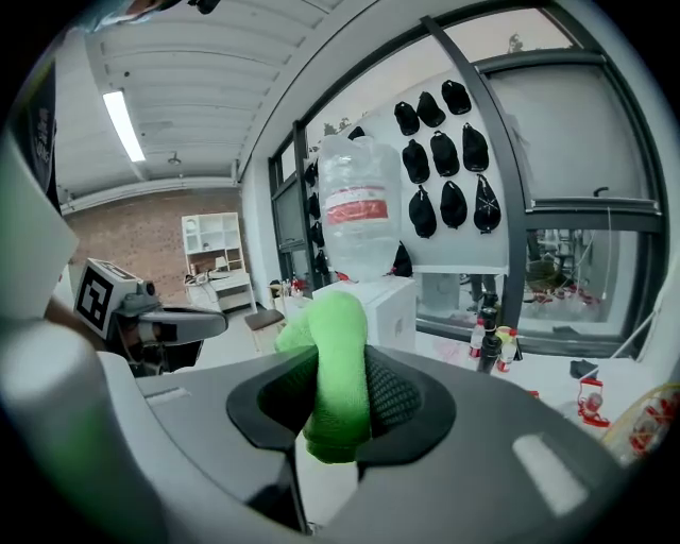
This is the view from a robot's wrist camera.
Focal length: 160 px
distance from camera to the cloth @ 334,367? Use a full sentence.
The distance from the camera to the cloth @ 334,367 is 3.5 inches.
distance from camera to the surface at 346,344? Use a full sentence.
The distance from the camera to the surface at 346,344 is 3.6 inches.
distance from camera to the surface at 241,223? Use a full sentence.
The distance from the camera to the surface at 241,223 is 111.1 inches.
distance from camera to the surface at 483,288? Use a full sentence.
The distance from the camera to the surface at 483,288 is 29.6 inches.
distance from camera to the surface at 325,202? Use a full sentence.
The distance from the camera to the surface at 325,202 is 19.8 inches.
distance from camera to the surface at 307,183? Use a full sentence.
The distance from the camera to the surface at 307,183 is 63.4 inches.
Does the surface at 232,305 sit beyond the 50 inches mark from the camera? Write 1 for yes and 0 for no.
1
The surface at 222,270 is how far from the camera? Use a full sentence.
The surface at 222,270 has a depth from the camera of 101.2 inches.
